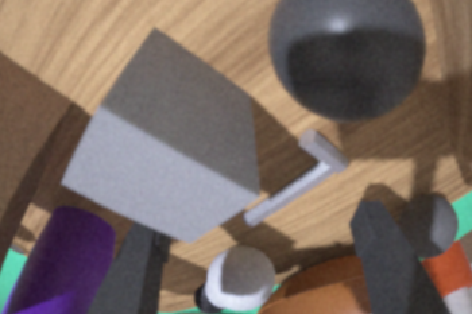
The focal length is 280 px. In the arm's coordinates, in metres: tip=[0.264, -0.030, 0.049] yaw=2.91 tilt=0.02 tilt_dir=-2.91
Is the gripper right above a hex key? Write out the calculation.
Hex key: at (301, 179)
Where the gripper would land: (259, 170)
Gap right in the picture ≈ 0.020 m
Gap up in the picture ≈ -0.001 m
Picture right, in the arm's axes = (cos(yaw), sin(yaw)) = (cos(2.91), sin(2.91)) = (-0.973, 0.230)
Picture up, in the arm's axes = (-sin(yaw), cos(yaw)) = (-0.230, -0.973)
Move = gap right · picture right + gap up · picture up = 0.020 · (-0.973, 0.230) + (-0.001) · (-0.230, -0.973) = (-0.019, 0.006) m
Target = tip + move = (0.264, -0.030) + (-0.019, 0.006) = (0.245, -0.024) m
Distance to move = √((-0.019)² + 0.006²) = 0.01992 m
Lined up (within 0.02 m)? 0.01992 < 0.02, so yes
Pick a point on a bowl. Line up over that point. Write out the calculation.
Bowl: at (318, 301)
Where the gripper would land: (259, 170)
Gap right in the picture ≈ 0.070 m
Gap up in the picture ≈ -0.189 m
Picture right, in the arm's axes = (cos(yaw), sin(yaw)) = (cos(2.91), sin(2.91)) = (-0.973, 0.230)
Picture up, in the arm's axes = (-sin(yaw), cos(yaw)) = (-0.230, -0.973)
Move = gap right · picture right + gap up · picture up = 0.070 · (-0.973, 0.230) + (-0.189) · (-0.230, -0.973) = (-0.025, 0.200) m
Target = tip + move = (0.264, -0.030) + (-0.025, 0.200) = (0.239, 0.170) m
Distance to move = √((-0.025)² + 0.200²) = 0.202 m
Lined up before moving (within 0.02 m)? 0.202 ≥ 0.02, so no
